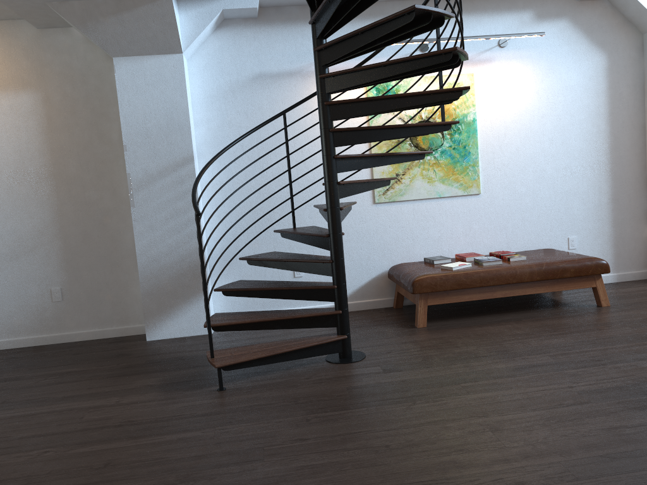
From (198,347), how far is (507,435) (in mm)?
2848

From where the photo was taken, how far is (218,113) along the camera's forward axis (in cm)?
532

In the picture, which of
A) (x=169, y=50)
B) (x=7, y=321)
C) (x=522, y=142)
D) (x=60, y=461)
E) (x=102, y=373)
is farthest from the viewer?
(x=522, y=142)

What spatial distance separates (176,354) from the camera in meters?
4.61

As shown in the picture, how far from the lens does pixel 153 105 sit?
4959 millimetres

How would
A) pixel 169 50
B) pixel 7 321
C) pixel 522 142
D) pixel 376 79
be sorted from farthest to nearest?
pixel 522 142
pixel 7 321
pixel 169 50
pixel 376 79

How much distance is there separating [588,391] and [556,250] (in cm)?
268

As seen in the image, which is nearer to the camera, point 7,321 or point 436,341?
point 436,341

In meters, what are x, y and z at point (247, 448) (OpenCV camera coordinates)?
(-0.38, 1.04, 2.83)

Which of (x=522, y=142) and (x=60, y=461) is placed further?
(x=522, y=142)

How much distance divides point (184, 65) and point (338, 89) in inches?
71.1

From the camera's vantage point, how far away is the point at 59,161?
204 inches

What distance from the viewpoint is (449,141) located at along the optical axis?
18.4ft

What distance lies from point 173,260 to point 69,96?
1788 millimetres

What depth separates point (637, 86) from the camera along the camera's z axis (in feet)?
19.0

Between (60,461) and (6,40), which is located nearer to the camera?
(60,461)

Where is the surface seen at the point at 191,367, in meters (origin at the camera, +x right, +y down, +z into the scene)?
(-1.00, 0.94, 4.24)

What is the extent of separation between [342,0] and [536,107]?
9.95ft

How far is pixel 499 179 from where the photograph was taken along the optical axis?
5.70 meters

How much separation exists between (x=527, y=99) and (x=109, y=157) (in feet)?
13.6

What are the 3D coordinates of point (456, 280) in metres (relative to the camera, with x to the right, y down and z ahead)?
(1.14, 0.33, 4.79)

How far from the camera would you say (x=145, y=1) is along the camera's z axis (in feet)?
14.9

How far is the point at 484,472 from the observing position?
7.92 feet
